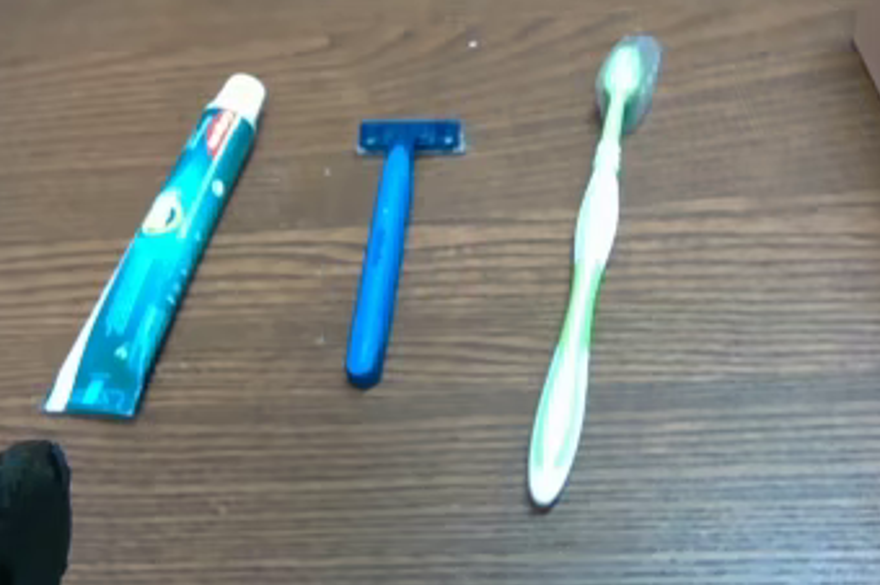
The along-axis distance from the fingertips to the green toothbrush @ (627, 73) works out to 10 inches.
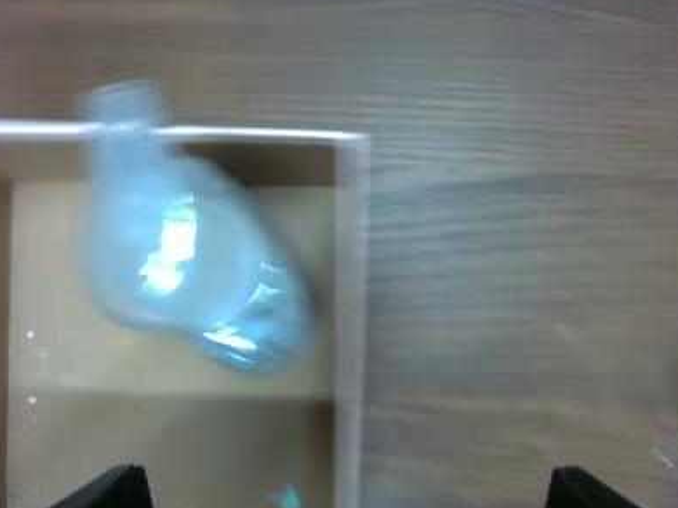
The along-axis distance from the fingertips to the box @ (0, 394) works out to 7 inches.
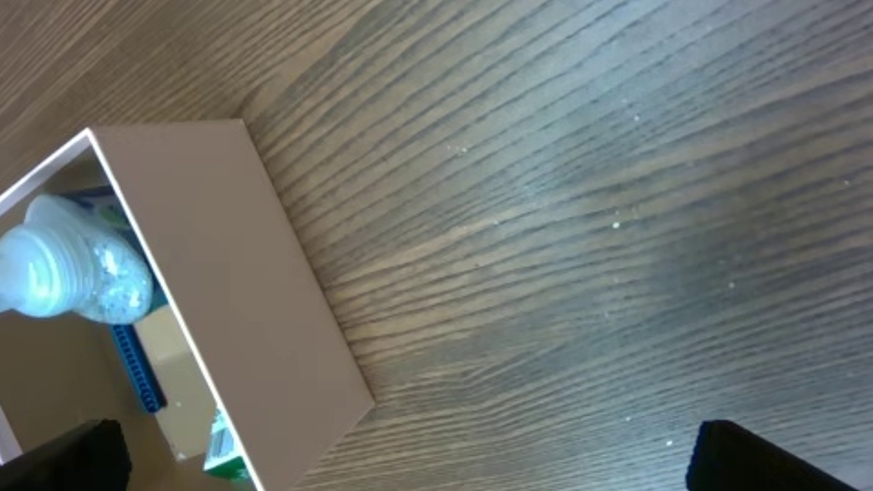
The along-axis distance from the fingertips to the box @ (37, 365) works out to 9 inches.
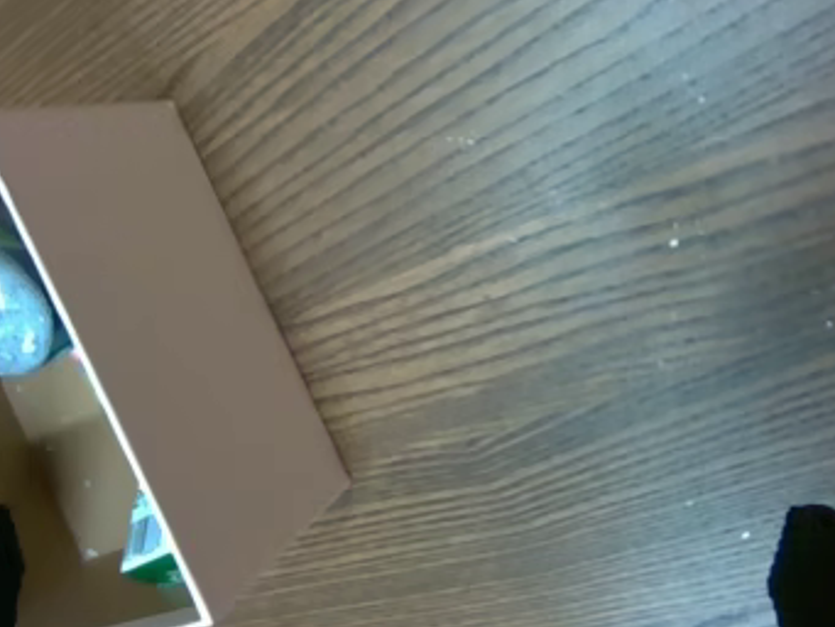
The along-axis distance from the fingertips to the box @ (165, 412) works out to 6 inches.
